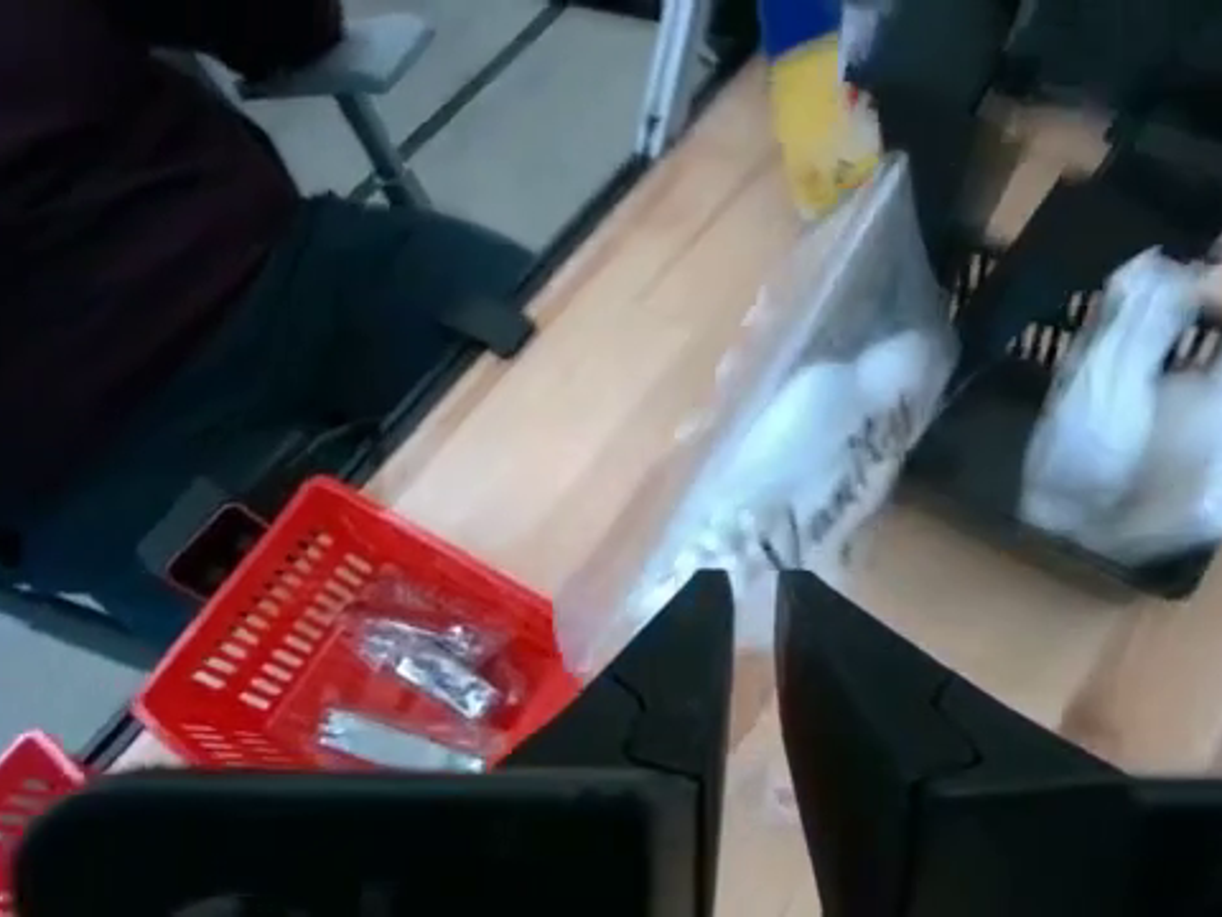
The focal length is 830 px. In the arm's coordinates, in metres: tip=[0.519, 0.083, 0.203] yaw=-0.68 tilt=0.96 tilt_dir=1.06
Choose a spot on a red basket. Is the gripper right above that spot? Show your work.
Red basket: pixel (248, 676)
Spot straight below the gripper: (846, 850)
Offset right in the image ≈ -0.241 m
Offset up in the image ≈ 0.070 m
Image right, in the arm's axes = (cos(yaw), sin(yaw)) = (cos(-0.68), sin(-0.68)) = (0.778, -0.629)
Image up, in the arm's axes = (-sin(yaw), cos(yaw)) = (0.629, 0.778)
Move = offset right · image right + offset up · image up = -0.241 · (0.778, -0.629) + 0.070 · (0.629, 0.778) = (-0.143, 0.206) m
Goal = tip + move = (0.519, 0.083) + (-0.143, 0.206) = (0.376, 0.289) m
Distance to move = √((-0.143)² + 0.206²) = 0.251 m
Lined up (within 0.02 m)? 0.251 ≥ 0.02, so no
